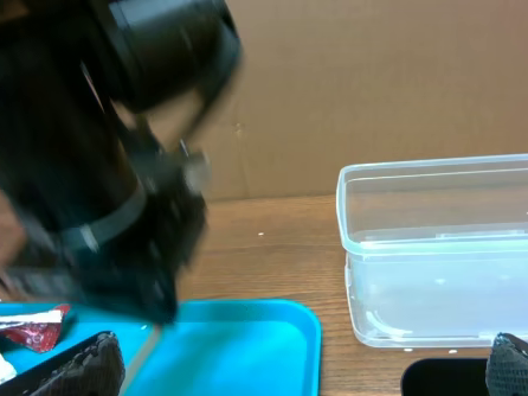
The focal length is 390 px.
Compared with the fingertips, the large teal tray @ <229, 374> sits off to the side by 6.4 cm to the left.
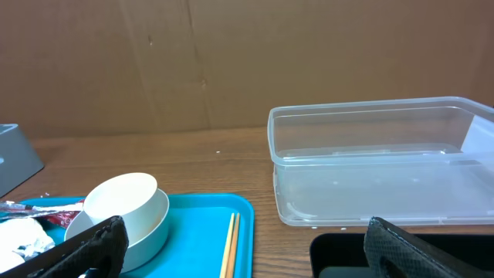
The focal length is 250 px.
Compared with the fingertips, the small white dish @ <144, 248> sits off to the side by 11.5 cm to the left.
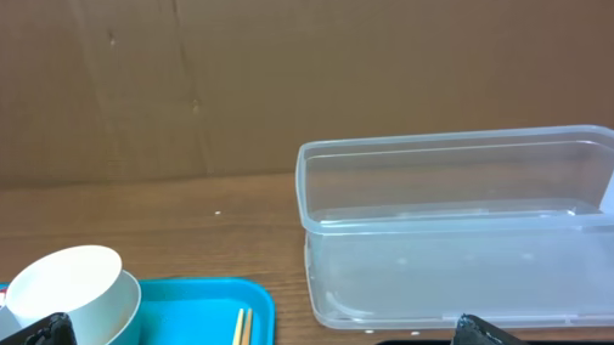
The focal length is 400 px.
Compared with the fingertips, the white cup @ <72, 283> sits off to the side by 13.9 cm to the left.
